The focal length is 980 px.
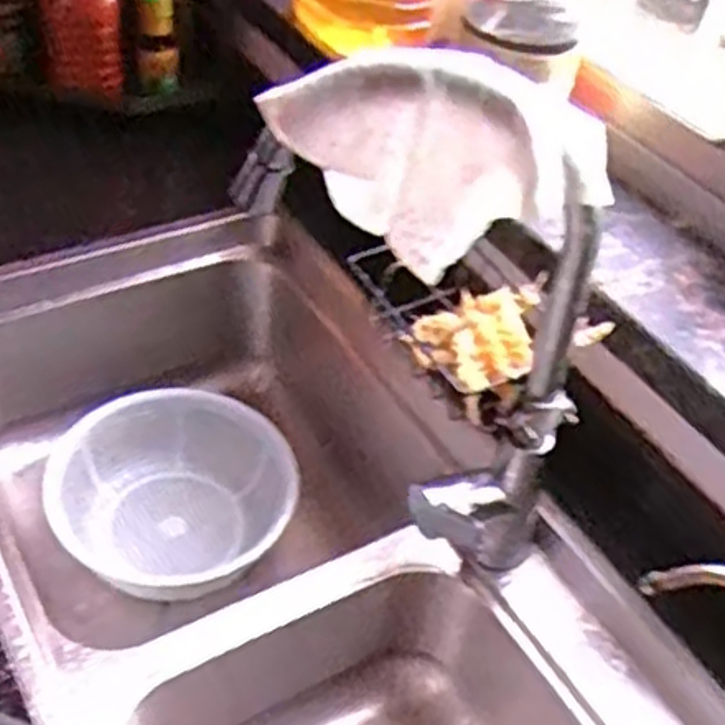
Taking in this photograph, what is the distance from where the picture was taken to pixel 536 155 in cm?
54.6

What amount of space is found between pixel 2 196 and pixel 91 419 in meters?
0.323

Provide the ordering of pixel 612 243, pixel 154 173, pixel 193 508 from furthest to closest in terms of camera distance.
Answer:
pixel 154 173, pixel 193 508, pixel 612 243

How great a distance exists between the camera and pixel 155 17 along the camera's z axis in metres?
1.101

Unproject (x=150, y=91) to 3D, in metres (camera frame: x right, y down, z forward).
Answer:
(-0.257, -0.329, 1.173)

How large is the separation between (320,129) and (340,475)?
77.4 cm

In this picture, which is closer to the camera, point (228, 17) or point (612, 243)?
point (612, 243)

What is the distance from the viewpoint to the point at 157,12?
1092mm

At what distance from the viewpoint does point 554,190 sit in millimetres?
564

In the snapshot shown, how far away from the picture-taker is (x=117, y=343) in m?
1.067

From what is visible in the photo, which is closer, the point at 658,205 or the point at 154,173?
the point at 658,205

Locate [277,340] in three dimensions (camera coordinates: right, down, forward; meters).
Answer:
(-0.099, -0.026, 1.139)

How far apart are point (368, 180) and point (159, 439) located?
55.1 cm

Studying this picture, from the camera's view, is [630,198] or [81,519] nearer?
[630,198]

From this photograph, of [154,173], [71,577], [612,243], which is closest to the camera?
[612,243]

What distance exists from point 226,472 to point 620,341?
1.602 feet

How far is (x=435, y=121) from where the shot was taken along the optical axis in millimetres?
554

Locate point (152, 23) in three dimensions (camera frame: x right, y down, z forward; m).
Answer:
(-0.242, -0.390, 1.110)

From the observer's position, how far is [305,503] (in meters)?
1.302

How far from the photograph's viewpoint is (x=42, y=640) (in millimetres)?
734

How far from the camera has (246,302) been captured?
108.7cm

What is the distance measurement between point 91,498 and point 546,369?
1.859 ft

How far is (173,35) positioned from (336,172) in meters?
0.633
